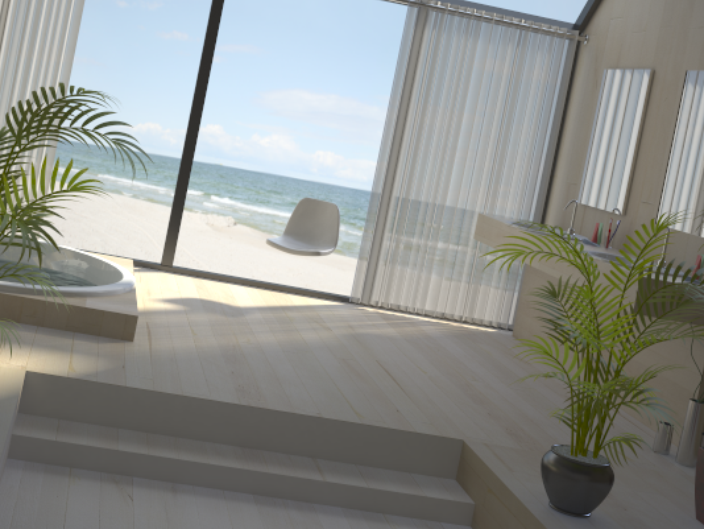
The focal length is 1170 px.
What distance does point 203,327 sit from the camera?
618 centimetres

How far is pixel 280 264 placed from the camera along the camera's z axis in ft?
59.7

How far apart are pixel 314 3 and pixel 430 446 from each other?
44.4 ft

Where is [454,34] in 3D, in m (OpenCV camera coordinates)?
(0.68, -1.52, 7.69)

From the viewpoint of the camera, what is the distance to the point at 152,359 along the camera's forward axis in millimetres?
5271

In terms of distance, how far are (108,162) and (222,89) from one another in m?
2.07

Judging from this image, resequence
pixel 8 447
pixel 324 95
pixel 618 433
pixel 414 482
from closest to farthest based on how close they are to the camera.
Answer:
pixel 8 447 → pixel 414 482 → pixel 618 433 → pixel 324 95

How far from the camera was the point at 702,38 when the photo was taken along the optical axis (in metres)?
6.38

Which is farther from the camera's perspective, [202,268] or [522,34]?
[202,268]

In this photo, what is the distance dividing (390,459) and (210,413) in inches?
30.9

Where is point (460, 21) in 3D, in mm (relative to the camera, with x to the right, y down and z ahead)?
(728, -1613, 7714)

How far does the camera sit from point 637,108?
22.8 ft

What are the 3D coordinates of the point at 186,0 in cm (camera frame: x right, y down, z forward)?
(-252, -401, 1738)

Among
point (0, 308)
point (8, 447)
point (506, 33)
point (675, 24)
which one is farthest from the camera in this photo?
point (506, 33)

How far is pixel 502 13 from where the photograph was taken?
7.87 meters

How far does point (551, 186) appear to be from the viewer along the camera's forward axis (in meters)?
8.12

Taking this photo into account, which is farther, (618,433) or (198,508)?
(618,433)

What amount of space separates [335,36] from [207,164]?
279 cm

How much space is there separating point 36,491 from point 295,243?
350cm

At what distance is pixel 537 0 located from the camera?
57.8ft

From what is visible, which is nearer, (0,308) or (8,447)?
(8,447)

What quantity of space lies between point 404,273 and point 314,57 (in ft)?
34.2

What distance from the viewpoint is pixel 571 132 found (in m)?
7.92
